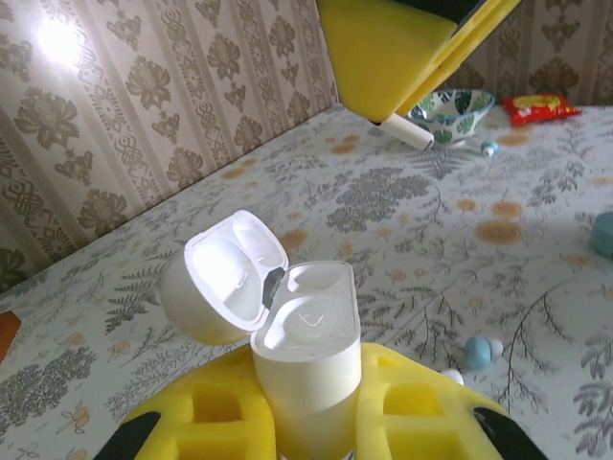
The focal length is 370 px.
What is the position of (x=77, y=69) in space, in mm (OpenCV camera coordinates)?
(-293, -203, 465)

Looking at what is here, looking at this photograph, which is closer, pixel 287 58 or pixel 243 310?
pixel 243 310

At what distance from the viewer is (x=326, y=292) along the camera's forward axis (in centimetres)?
9.0

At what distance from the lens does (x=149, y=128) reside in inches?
21.61

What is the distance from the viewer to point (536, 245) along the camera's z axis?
1.049 feet

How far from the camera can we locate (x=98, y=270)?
1.433ft

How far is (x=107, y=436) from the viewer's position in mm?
251

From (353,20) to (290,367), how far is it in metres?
0.08

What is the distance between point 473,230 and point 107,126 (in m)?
0.48

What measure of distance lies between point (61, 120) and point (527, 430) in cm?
56.2

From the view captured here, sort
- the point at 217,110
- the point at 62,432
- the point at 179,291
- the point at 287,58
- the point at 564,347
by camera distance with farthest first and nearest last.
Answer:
the point at 287,58 → the point at 217,110 → the point at 62,432 → the point at 564,347 → the point at 179,291

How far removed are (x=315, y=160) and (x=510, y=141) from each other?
27.3cm

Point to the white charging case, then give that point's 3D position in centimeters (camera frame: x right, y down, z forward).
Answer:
(308, 355), at (0.0, 2.1, 6.4)

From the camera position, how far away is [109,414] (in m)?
0.27

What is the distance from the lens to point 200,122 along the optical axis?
0.61m

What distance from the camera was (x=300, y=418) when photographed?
2.59 inches

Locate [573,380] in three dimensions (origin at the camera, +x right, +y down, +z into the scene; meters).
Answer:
(0.156, 0.089, 0.218)

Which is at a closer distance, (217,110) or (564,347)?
(564,347)
